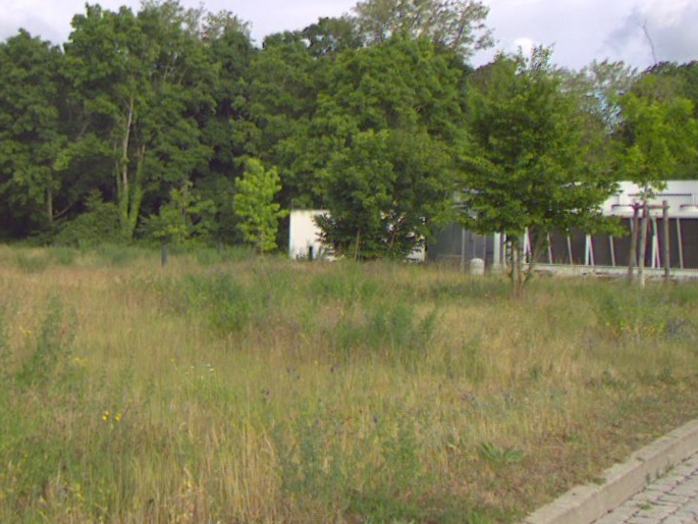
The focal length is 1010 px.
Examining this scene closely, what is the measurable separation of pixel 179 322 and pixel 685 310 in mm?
8018

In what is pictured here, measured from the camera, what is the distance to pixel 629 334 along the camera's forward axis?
13991 millimetres

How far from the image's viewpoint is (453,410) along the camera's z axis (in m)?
7.62

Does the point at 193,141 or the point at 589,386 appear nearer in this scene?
the point at 589,386

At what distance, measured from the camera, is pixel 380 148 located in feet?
125

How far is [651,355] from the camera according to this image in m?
12.1

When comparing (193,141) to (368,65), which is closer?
(368,65)

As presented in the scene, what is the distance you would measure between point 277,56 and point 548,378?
181ft

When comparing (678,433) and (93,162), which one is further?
(93,162)

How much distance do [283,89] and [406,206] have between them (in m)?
26.4

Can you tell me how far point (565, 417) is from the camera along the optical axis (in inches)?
319

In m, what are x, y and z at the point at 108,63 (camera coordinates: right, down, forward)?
(-16.23, -13.05, 67.31)

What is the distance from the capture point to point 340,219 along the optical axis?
1536 inches

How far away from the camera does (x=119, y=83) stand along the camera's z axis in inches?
2721

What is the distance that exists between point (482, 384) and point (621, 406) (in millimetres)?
1522

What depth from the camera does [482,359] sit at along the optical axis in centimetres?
1090

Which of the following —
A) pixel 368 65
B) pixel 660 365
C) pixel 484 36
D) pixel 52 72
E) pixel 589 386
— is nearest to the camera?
pixel 589 386

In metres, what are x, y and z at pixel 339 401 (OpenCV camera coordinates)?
(-0.10, 1.07, 8.33)

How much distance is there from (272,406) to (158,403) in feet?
2.77

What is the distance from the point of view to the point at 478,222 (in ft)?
62.1

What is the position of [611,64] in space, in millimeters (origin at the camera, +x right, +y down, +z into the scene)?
(16343, -12286, 70925)

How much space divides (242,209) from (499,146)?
943 cm

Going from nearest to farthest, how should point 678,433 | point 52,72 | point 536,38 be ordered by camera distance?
point 678,433 < point 536,38 < point 52,72
